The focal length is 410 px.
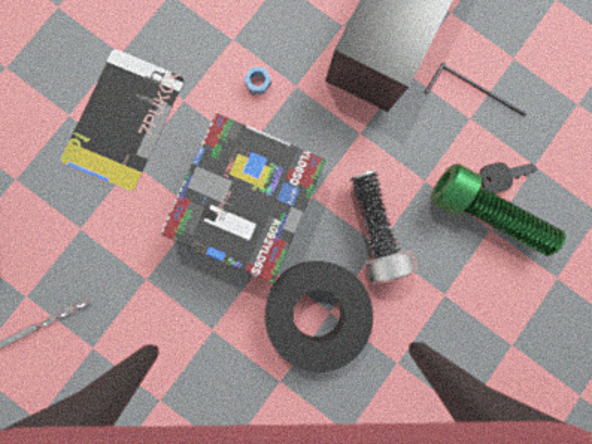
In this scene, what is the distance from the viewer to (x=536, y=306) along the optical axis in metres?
0.28

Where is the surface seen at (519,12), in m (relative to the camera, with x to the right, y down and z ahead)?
(0.160, -0.150, 0.298)

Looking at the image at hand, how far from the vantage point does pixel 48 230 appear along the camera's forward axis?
0.27 metres

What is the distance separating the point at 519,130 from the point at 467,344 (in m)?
0.15

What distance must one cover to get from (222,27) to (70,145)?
5.19 inches

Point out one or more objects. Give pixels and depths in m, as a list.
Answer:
- key (503, 175): 0.286 m
- box (243, 197): 0.244 m
- card (123, 119): 0.276 m
- bolt (382, 239): 0.258 m
- nut (254, 73): 0.279 m

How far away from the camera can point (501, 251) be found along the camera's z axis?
0.28 m

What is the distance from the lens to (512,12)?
0.30 metres

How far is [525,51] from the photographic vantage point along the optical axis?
0.971 ft

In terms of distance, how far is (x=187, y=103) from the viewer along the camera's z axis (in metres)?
0.28

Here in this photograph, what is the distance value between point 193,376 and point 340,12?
0.880ft

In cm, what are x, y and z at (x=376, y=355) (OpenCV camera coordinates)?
(5.3, 8.8, 27.6)

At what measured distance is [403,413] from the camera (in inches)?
10.81

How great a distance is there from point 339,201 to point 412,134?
70mm

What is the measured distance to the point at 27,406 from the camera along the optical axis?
0.859 ft
